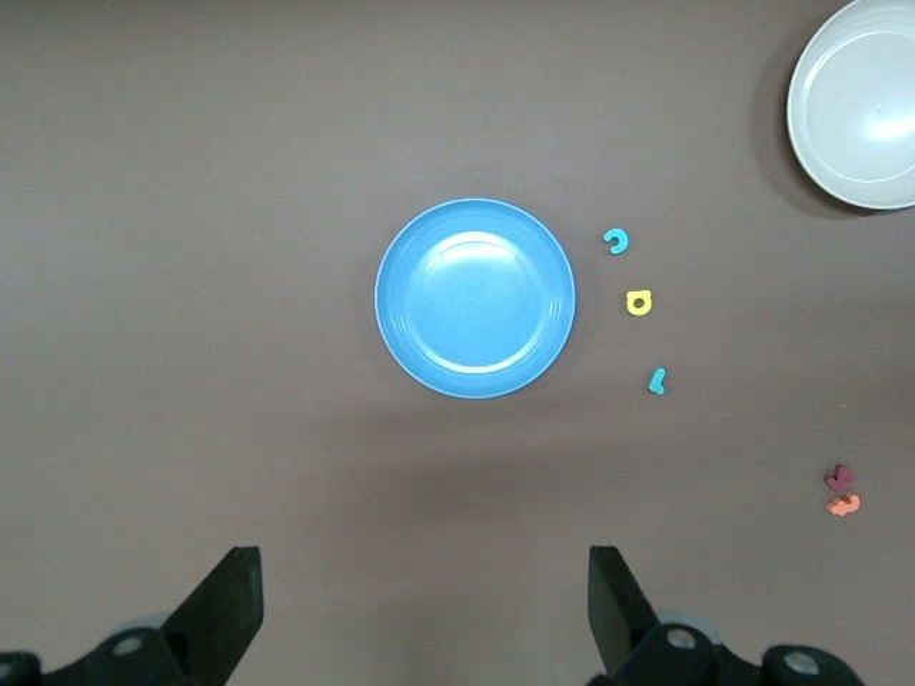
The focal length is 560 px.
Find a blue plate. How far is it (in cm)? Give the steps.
Position in the image: (475, 286)
Edge pixels: (404, 369), (545, 228)
Size in pixels = sqrt((545 - 404)^2 + (369 - 228)^2) = 199 px
True size: about 19.6 cm
Depth = focal length * true size / size in pixels = 560 * 19.6 / 199 = 55.2 cm
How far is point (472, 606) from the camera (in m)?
0.610
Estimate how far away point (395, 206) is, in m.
0.560
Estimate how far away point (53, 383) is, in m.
0.590
